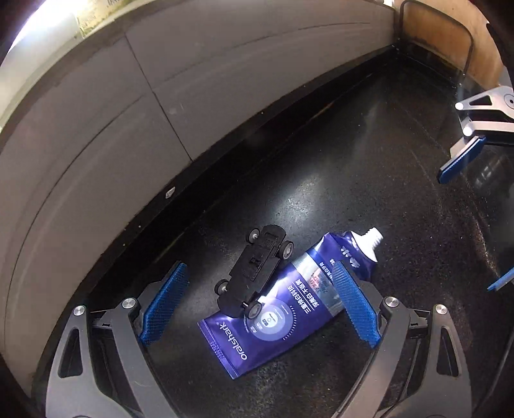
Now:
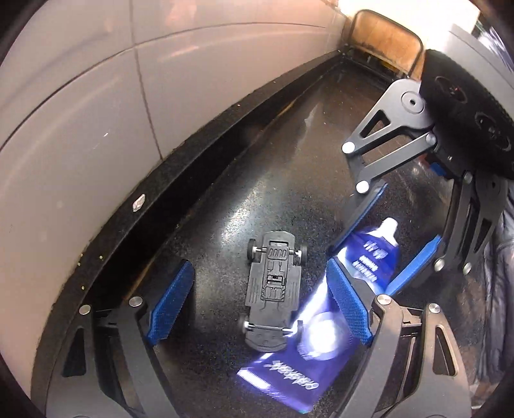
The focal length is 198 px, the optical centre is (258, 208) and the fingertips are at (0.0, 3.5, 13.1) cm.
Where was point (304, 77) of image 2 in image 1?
[342, 78]
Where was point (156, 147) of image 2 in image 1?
[185, 153]
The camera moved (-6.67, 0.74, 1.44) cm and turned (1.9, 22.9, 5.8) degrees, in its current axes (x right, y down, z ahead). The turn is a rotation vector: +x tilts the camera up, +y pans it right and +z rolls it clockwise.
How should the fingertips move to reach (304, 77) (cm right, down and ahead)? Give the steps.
In image 1: (342, 78)
Lens distortion: too large to triangulate
Estimated depth: about 24.1 cm
Right of the camera: about 6.8 cm
Down from the camera: about -19.5 cm
Offset = (right, down, depth) - fingertips = (6.8, -19.5, 24.1) - (0.0, 3.5, 13.1) = (6.8, -23.0, 11.0) cm
If I closed now, would that point be between the fingertips? no
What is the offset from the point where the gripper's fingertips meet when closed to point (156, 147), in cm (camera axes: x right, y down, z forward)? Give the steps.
In image 1: (185, 153)
Lens distortion: noticeable, but triangulation still works here
With the camera's turn undone = (185, 153) rotated by (-1.9, -22.9, -5.8) degrees = (67, 160)
Disparity in x = 67 - 156 = -89 px
Pixels from centre = 67 - 258 = -191 px
Depth = (focal length * move right - pixels from centre * move ahead) / disparity = (198 * (-6.67) - (-191) * 1.44) / (-89) = (-1320.66 - (-275.04)) / (-89) = -1045.62 / (-89) = 11.7 cm
Right of the camera: about -6.9 cm
Down from the camera: about -4.2 cm
Offset = (right, down, depth) - fingertips = (-6.9, -4.2, 11.7) - (0.0, 3.5, 13.1) = (-6.9, -7.7, -1.4) cm
If I closed now, would that point be between the fingertips? no
